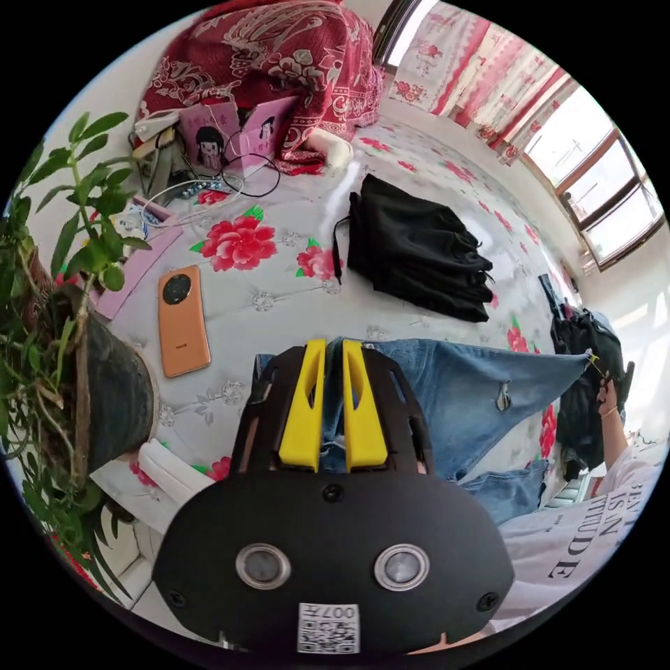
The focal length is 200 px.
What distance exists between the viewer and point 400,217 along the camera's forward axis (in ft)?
1.330

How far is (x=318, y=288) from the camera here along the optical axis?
370 millimetres

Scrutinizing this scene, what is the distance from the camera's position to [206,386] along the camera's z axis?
27.7 cm

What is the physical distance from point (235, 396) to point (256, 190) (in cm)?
50.6

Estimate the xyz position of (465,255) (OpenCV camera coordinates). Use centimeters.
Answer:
(33.2, -22.0, 42.0)

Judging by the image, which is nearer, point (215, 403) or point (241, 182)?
point (215, 403)

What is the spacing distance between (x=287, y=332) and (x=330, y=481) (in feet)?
0.988

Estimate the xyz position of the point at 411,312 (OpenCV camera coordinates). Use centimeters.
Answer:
(16.2, -6.0, 40.9)

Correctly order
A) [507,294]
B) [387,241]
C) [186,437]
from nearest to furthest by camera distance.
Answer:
1. [186,437]
2. [387,241]
3. [507,294]

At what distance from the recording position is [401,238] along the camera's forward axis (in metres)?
0.357

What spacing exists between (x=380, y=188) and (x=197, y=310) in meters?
0.552

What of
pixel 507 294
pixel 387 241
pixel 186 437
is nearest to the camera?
pixel 186 437

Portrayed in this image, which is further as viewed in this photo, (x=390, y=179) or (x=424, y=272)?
(x=390, y=179)

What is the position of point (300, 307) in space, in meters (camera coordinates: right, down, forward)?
(-0.067, -0.059, 0.351)

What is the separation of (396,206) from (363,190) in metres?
0.121

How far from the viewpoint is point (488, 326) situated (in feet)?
1.569

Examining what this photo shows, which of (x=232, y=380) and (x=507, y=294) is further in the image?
(x=507, y=294)

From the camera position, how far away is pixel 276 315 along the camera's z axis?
0.337 m

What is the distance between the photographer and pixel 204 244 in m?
0.337

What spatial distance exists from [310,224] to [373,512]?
491 mm

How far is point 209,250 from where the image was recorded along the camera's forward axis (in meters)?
0.337

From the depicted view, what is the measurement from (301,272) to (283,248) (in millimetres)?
70

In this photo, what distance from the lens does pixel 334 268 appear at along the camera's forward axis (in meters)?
0.391
